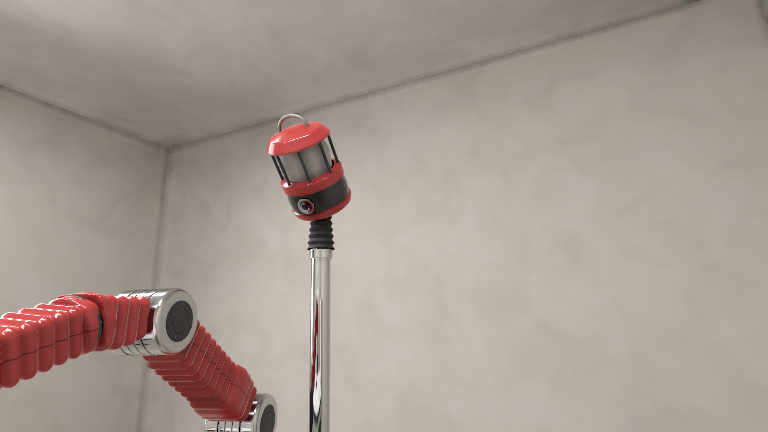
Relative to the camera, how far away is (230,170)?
3.994 meters

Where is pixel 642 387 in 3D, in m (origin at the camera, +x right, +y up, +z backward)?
(1.463, -0.971, -2.224)

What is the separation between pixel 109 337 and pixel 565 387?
2525 mm

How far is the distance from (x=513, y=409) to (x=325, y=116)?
2763 mm

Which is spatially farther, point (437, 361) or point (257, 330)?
point (257, 330)

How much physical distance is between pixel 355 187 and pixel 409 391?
5.345ft

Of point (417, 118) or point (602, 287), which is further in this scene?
point (417, 118)

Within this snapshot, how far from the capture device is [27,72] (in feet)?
9.918

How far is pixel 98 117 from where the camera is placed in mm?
3742

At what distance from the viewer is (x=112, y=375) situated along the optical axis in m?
3.669

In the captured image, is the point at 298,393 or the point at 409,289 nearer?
the point at 409,289

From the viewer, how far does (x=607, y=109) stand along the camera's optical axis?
8.481ft

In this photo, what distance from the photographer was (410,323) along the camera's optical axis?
287.6cm

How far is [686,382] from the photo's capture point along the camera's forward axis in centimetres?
214.6

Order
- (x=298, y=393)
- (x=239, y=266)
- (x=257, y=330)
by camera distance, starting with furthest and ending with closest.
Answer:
1. (x=239, y=266)
2. (x=257, y=330)
3. (x=298, y=393)

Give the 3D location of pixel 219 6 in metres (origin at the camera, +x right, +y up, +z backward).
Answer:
(-1.014, 1.291, -2.421)

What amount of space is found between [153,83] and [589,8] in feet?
10.786

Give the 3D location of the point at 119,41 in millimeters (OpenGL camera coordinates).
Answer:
(-1823, 1203, -2707)

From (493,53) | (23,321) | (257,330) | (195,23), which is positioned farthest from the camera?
(257,330)

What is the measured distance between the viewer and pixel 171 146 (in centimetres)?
444.0

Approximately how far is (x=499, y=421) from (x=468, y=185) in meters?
1.585

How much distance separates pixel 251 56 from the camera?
9.533ft

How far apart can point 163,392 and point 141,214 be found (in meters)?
1.796
